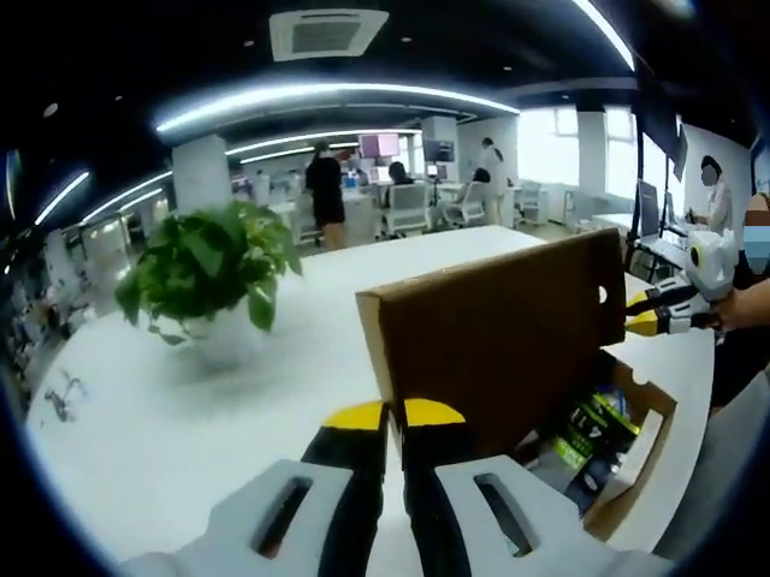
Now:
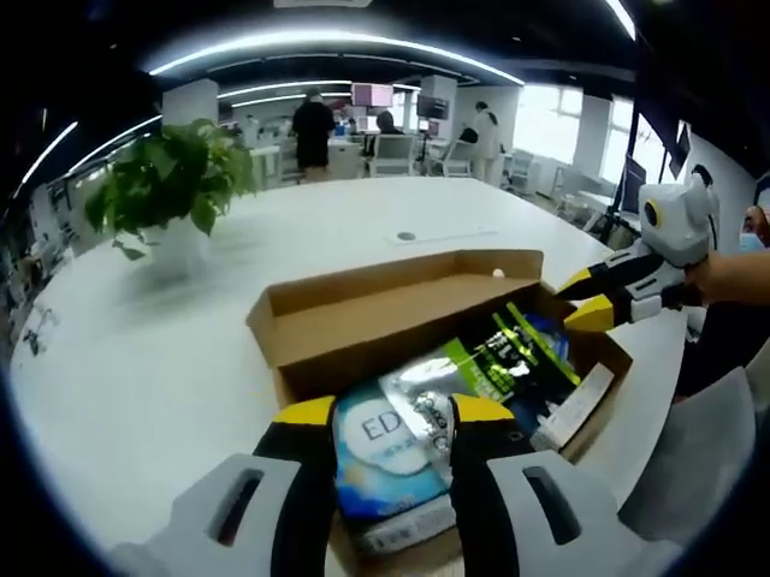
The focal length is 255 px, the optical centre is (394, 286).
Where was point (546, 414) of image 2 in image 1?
[618, 463]
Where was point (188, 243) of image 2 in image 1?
[238, 333]
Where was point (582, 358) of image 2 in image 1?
[637, 407]
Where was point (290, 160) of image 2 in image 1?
[307, 217]
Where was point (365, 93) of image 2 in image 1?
[372, 143]
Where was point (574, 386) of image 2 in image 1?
[635, 435]
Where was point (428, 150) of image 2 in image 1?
[440, 194]
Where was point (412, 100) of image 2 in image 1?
[414, 144]
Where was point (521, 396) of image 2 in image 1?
[598, 454]
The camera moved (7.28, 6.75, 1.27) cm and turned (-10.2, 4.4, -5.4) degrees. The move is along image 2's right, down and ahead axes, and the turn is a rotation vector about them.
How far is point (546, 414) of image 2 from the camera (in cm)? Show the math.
Same point in image 1: (618, 463)
Lens distortion: too large to triangulate
Depth ≈ 17.3 cm
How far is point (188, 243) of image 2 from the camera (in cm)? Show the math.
Same point in image 1: (238, 333)
Lens distortion: too large to triangulate
Depth ≈ 35.2 cm
